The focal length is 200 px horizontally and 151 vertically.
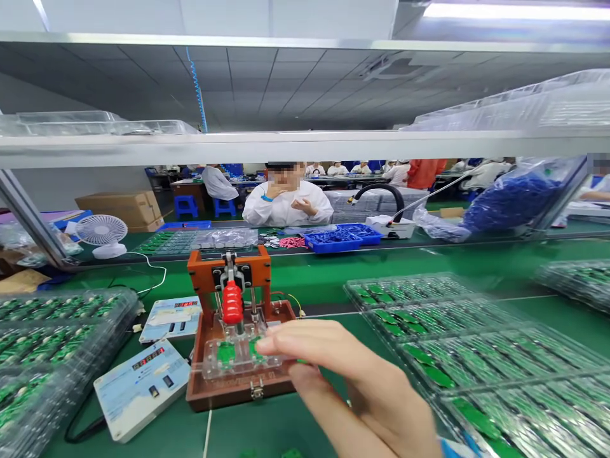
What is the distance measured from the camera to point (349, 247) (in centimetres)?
84.6

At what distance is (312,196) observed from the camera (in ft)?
3.916

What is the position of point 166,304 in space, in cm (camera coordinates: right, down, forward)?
(-33.7, 24.6, 42.8)

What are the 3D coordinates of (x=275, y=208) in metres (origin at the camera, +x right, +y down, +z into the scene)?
(-0.179, -0.156, 1.151)

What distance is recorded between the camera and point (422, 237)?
3.643ft

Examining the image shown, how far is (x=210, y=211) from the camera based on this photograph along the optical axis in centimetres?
385.9

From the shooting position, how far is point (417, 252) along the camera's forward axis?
1.235 metres

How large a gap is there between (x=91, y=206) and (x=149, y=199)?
507 millimetres

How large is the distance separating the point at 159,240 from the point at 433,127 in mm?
1130

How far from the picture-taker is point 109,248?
69.8cm

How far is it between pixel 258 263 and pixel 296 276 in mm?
796

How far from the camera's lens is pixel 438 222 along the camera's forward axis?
3.839ft

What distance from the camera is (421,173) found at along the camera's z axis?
3.946 m

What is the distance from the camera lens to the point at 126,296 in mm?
402

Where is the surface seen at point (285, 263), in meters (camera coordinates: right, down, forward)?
(-0.106, 0.234, 1.027)

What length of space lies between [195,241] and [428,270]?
1290mm

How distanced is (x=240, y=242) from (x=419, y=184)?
430.2 cm

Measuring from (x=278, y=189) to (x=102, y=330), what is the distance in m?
0.952
